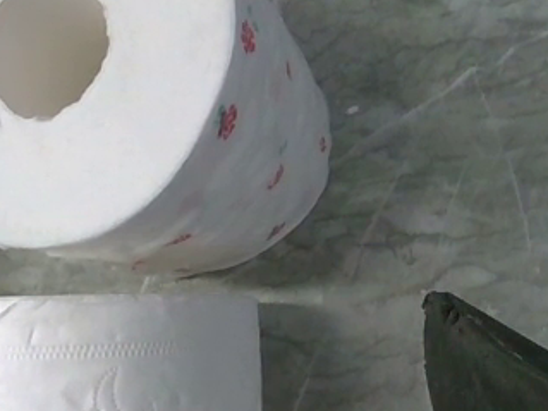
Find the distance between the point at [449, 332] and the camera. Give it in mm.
Approximately 132 mm
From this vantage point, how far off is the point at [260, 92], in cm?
Approximately 20.2 cm
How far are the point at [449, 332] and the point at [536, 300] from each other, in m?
Approximately 0.143 m
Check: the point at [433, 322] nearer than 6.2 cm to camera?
No
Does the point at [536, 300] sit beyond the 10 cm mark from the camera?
Yes
